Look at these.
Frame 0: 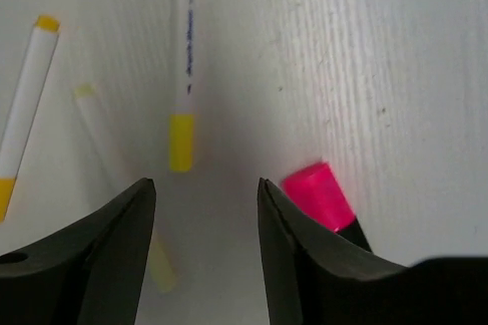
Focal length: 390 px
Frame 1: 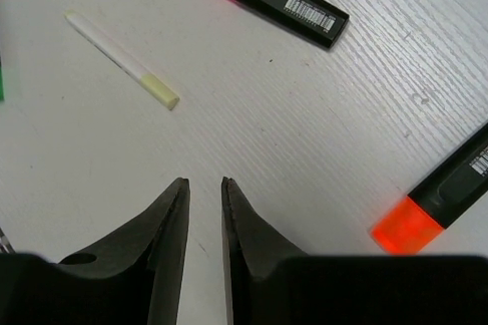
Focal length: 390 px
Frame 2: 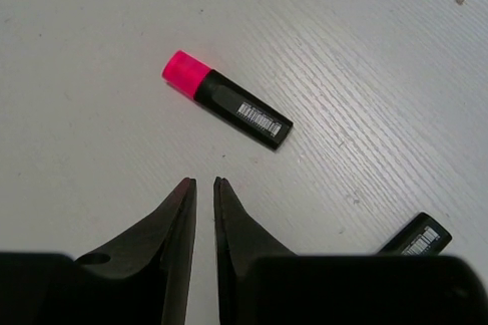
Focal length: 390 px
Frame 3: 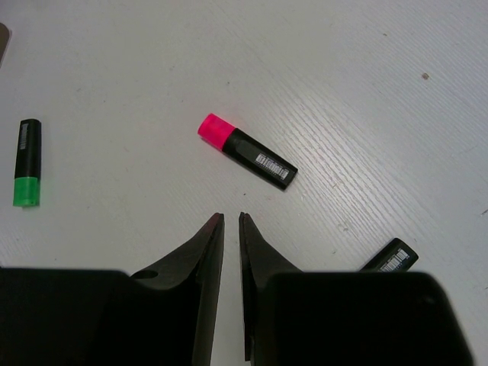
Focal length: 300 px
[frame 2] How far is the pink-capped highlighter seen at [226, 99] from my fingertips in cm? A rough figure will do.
15 centimeters

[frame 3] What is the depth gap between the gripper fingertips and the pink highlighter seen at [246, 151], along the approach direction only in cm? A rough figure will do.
12 centimeters

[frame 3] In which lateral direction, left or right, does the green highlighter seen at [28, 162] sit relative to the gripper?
Left

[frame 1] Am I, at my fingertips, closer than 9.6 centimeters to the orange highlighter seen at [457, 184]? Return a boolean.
False

